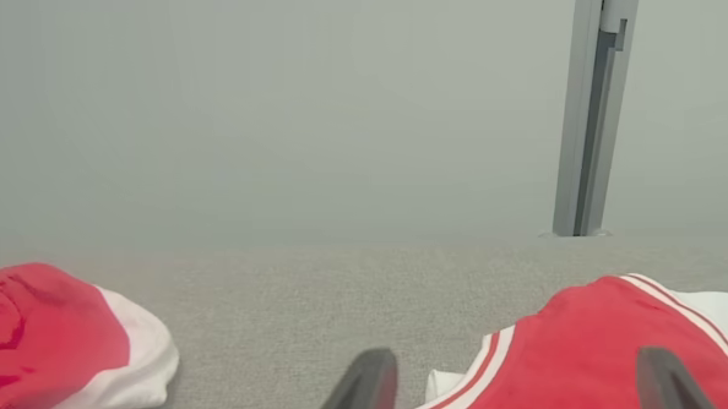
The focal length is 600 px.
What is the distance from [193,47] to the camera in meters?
0.725

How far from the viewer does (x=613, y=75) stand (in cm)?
70.3

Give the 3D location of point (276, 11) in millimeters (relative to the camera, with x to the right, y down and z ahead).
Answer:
(-83, -193, 704)

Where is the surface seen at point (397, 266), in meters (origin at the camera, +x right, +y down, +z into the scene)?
(0.022, 0.041, 0.414)

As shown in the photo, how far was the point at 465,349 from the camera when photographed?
303 millimetres

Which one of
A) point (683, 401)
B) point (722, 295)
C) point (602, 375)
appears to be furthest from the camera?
point (722, 295)

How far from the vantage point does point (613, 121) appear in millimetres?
721

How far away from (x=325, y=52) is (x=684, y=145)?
441 mm

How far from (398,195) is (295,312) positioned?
0.421 metres

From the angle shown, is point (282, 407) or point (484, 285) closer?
point (282, 407)

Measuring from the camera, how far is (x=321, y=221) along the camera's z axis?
78.2 centimetres

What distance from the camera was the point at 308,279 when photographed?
1.317 ft

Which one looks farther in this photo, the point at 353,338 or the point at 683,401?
the point at 353,338

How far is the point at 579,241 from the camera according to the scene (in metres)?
0.443

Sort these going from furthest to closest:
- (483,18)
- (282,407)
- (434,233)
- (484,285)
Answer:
(434,233), (483,18), (484,285), (282,407)

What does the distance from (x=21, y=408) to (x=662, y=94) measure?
696 mm

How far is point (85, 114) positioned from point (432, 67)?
0.374 m

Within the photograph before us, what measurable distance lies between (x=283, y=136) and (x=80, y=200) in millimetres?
245

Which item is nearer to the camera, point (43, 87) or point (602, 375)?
point (602, 375)

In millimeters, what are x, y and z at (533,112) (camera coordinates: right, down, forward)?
(197, -112, 717)

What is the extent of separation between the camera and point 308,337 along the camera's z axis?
12.87 inches

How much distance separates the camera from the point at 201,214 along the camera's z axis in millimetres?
792

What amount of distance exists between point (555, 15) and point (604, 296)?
0.497 meters
